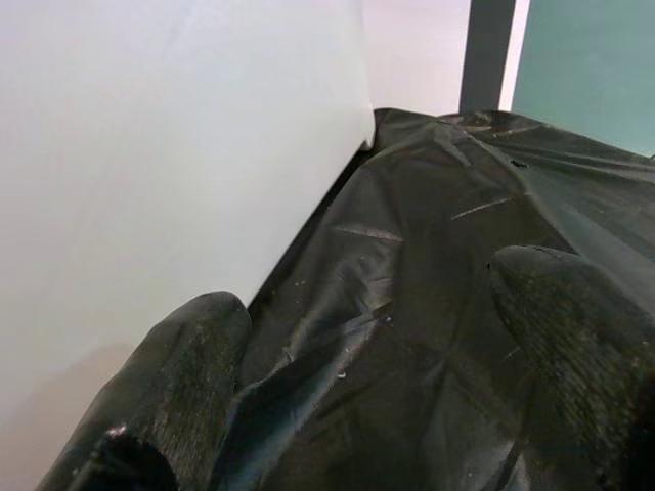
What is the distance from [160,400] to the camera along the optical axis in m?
0.062

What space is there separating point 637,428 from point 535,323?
23 millimetres

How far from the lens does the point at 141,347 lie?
72mm

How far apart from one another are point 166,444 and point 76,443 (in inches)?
0.47

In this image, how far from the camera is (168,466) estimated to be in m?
0.062

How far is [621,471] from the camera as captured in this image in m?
0.063

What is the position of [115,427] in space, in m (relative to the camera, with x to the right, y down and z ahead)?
(-0.029, 0.026, 0.056)

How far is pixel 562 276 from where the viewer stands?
78 millimetres

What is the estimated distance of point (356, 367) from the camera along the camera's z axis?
16.6 centimetres

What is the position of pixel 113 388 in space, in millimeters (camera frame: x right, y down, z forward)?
(-33, 23, 63)

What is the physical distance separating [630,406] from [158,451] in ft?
0.231

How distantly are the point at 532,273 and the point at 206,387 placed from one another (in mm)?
68

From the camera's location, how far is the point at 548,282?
79 mm

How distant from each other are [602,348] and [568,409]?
1.6cm

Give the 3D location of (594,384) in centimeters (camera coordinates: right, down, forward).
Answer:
(4.2, 2.3, 6.6)

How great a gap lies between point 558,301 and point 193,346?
66 millimetres

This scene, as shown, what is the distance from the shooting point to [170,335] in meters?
0.071

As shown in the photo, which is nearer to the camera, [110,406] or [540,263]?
[110,406]

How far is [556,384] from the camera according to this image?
75 millimetres
